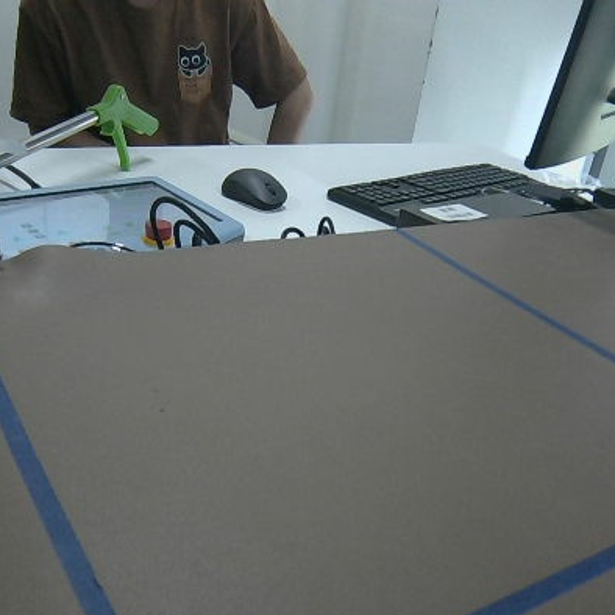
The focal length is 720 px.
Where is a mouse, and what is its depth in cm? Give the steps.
Location: (250, 186)
Opposite edges: (226, 177), (285, 199)
Apparent size = sqrt((285 - 226)^2 + (199 - 177)^2) = 63 px
Real size ≈ 9.0 cm
Distance = focal length * real size / apparent size = 720 * 9.0 / 63 = 102.9 cm
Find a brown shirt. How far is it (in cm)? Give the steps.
Location: (177, 55)
Opposite edges: (14, 72), (305, 72)
Apparent size = 305 - 14 = 291 px
Real size ≈ 58.3 cm
Distance = focal length * real size / apparent size = 720 * 58.3 / 291 = 144.2 cm
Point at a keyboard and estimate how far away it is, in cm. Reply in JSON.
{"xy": [381, 199], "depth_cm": 106.3}
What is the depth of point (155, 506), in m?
0.325
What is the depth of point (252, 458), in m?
0.365
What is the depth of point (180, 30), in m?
1.382
